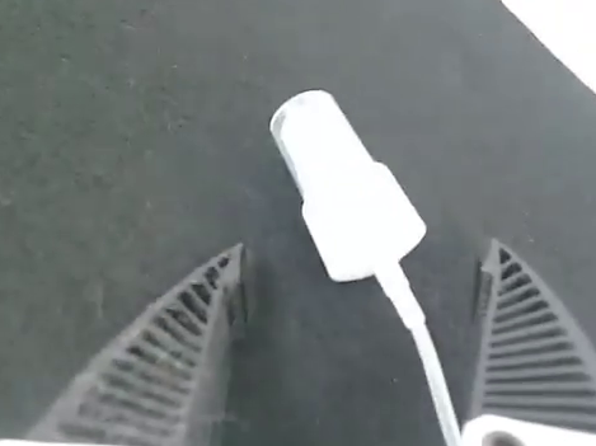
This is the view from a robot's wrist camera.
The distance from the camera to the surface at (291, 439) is 5.3 inches.
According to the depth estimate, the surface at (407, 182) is 6.7 inches from the camera.
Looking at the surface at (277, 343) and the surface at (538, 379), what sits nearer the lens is the surface at (538, 379).
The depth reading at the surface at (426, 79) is 7.4 inches.
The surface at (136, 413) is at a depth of 3.5 inches.
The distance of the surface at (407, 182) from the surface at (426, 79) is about 1.6 inches.
